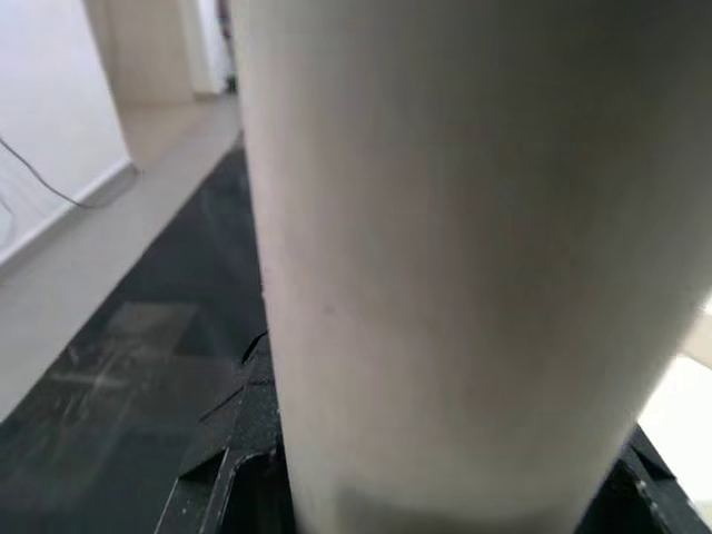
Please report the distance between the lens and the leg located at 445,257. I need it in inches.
around 1.6 in
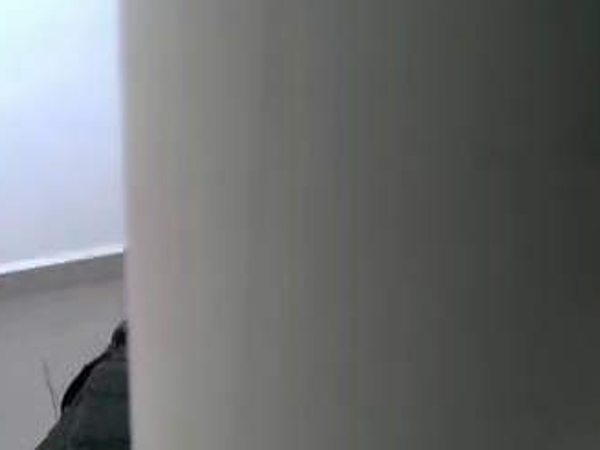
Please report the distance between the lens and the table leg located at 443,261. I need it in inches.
around 1.7 in
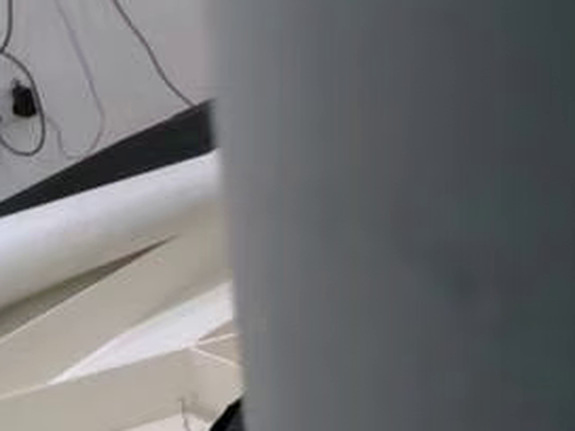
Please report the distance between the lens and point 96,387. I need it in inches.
around 15.0 in
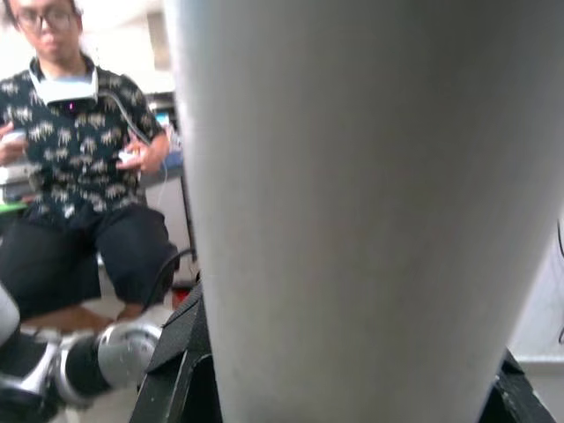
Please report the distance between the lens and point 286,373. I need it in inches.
around 2.4 in
